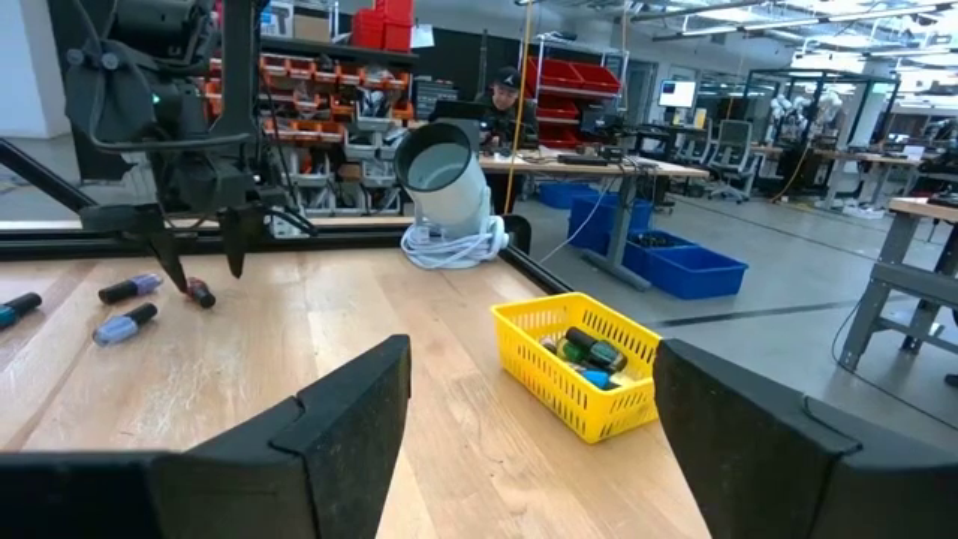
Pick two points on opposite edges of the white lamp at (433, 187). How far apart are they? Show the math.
True size ~ 19.8 cm
Endpoints: (411, 134), (466, 267)
Size in the image = sqrt((466 - 411)**2 + (267 - 134)**2) = 144 px
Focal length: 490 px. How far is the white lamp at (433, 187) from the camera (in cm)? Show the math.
Depth = focal length * true size / size in the image = 490 * 19.8 / 144 = 67.4 cm
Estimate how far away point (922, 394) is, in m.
2.042
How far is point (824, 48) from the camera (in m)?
4.928
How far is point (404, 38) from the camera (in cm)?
215.3
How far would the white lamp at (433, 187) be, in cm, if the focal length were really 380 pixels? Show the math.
Depth = focal length * true size / size in the image = 380 * 19.8 / 144 = 52.2 cm
